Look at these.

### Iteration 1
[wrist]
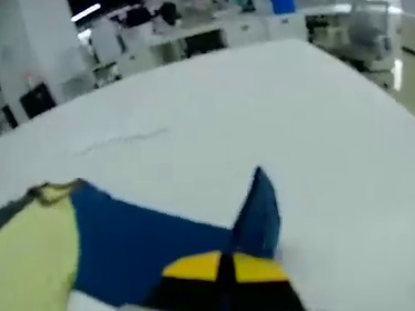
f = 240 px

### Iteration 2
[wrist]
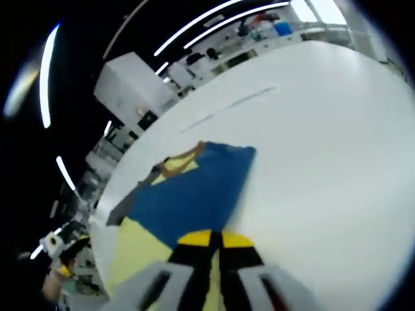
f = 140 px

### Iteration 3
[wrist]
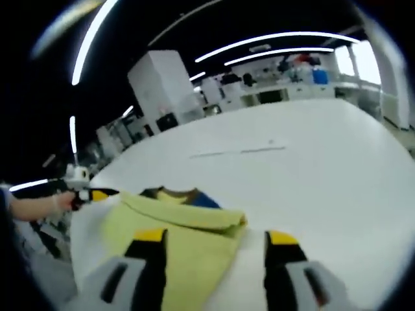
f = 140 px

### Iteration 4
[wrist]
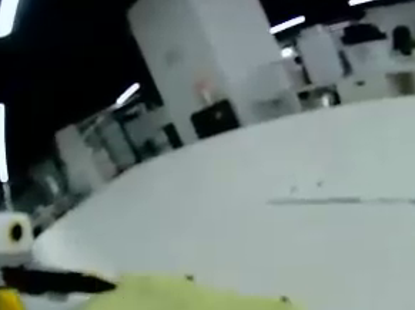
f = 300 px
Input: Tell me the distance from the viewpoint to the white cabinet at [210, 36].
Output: 2751 millimeters.
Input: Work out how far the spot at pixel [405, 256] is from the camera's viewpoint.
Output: 170 millimeters.
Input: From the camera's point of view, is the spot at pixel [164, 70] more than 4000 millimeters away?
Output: No.
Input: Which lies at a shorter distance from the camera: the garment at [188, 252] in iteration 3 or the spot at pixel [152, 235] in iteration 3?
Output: The spot at pixel [152, 235] in iteration 3.
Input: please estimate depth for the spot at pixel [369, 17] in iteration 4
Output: 4798 millimeters.
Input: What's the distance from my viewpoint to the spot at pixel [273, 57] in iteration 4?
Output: 3232 millimeters.
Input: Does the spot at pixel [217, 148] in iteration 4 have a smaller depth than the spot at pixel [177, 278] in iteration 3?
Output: No.
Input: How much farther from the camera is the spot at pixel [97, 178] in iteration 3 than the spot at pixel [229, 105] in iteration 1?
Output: 508 millimeters.
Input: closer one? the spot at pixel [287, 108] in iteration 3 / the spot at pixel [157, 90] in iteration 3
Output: The spot at pixel [287, 108] in iteration 3.
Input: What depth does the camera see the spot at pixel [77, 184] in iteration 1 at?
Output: 381 millimeters.
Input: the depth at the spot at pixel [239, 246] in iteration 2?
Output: 82 millimeters.
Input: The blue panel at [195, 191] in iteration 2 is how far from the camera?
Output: 192 millimeters.
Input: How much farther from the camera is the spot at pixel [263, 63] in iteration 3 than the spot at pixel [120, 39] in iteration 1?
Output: 2099 millimeters.
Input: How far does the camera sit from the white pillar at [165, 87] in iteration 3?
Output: 2344 millimeters.
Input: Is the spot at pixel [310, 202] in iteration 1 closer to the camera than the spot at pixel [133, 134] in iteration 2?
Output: Yes.
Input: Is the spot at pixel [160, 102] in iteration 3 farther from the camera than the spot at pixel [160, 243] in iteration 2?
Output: Yes.
